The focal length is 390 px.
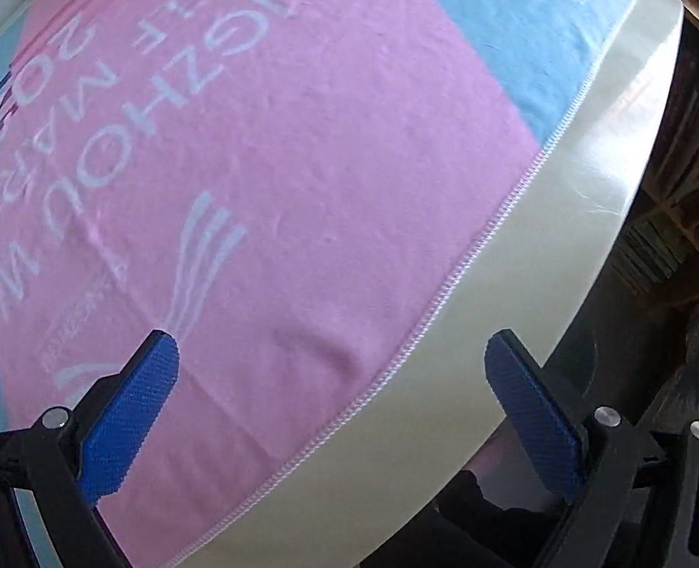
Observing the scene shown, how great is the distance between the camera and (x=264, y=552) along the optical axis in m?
0.175

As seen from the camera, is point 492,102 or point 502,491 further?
point 502,491

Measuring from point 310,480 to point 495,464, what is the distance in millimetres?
849

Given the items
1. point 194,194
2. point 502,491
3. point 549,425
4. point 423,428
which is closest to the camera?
point 549,425

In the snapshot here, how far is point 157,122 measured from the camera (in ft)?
0.714

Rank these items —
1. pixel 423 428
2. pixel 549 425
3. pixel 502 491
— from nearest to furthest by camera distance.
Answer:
pixel 549 425
pixel 423 428
pixel 502 491

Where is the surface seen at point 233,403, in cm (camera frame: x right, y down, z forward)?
(-5.9, 6.4, 18.9)

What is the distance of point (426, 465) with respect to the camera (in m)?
0.182

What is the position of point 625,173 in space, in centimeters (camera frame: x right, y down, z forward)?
(18.6, -6.7, 20.3)

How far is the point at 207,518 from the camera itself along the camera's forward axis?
17.9 cm

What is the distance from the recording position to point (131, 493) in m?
0.180

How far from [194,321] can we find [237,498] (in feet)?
0.331

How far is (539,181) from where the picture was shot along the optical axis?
20.3cm

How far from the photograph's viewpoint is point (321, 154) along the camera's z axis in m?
0.210

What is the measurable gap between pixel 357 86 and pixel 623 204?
0.189m

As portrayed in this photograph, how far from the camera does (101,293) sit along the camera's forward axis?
200 millimetres

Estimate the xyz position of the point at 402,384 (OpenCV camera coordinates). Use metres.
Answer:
(0.026, 0.051, 0.190)

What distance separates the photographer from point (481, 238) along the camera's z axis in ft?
0.655

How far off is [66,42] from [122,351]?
30.1 cm

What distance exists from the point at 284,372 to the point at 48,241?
0.187 m

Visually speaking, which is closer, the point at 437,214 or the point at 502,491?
the point at 437,214

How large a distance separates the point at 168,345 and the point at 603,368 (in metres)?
1.107

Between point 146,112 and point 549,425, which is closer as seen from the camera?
point 549,425
